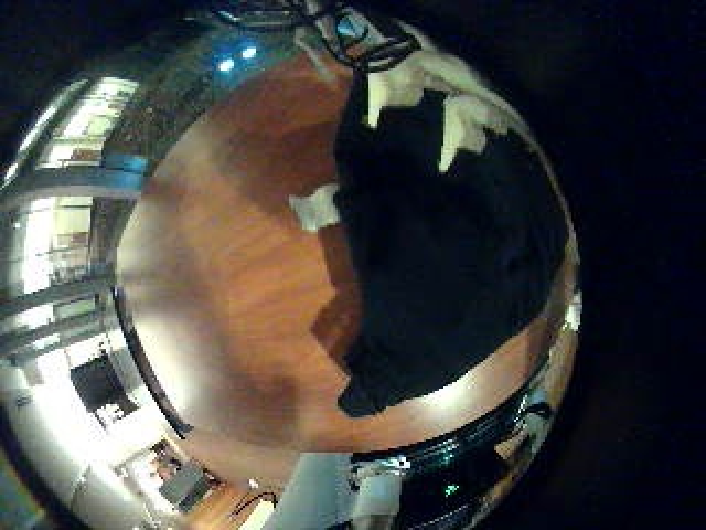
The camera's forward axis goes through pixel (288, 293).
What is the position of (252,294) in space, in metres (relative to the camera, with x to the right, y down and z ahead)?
(-0.040, 0.001, 0.187)

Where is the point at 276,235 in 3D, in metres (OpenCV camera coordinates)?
(-0.011, -0.060, 0.163)

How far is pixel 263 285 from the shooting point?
17.9 centimetres

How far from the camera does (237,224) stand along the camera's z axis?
7.02 inches

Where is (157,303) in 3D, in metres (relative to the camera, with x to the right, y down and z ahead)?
(-0.264, 0.020, 0.283)

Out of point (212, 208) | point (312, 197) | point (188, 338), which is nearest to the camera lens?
point (312, 197)

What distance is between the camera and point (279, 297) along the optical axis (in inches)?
6.87

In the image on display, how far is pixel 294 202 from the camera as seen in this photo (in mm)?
136

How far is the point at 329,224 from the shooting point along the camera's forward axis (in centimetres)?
14.0

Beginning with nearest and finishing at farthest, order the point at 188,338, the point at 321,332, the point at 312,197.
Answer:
the point at 312,197, the point at 321,332, the point at 188,338

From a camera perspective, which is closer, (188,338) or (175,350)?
(188,338)

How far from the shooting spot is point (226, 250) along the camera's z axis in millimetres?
191

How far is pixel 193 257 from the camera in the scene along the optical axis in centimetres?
21.6

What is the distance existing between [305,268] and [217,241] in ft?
0.390

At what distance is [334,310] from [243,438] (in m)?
0.333

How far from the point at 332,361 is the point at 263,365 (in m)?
0.088

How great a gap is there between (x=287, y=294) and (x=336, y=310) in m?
0.051

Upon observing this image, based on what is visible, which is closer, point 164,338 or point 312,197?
point 312,197

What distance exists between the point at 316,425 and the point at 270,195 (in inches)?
11.53

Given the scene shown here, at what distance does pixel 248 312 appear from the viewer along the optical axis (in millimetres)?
194

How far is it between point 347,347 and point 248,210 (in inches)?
7.11

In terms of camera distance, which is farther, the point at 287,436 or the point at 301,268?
the point at 287,436

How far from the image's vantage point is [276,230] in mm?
162
